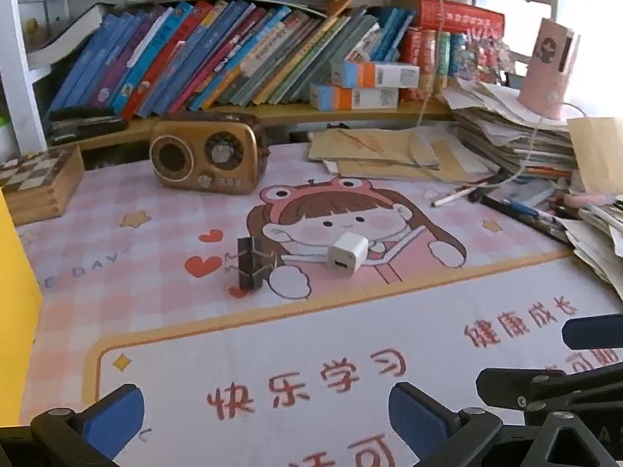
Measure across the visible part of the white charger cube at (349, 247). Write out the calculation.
Actual size ≈ 3.5 cm
Edge pixels: (340, 270), (355, 233)
Apparent size = √((355 − 340)² + (270 − 233)²) = 40 px
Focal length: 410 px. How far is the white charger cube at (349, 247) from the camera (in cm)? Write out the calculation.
Distance = focal length × actual size / apparent size = 410 × 3.5 / 40 = 35.9 cm
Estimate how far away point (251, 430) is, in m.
0.237
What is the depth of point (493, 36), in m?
0.597
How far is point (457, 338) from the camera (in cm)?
28.8
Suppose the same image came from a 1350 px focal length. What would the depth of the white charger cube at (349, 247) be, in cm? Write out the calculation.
Distance = focal length × actual size / apparent size = 1350 × 3.5 / 40 = 118.1 cm
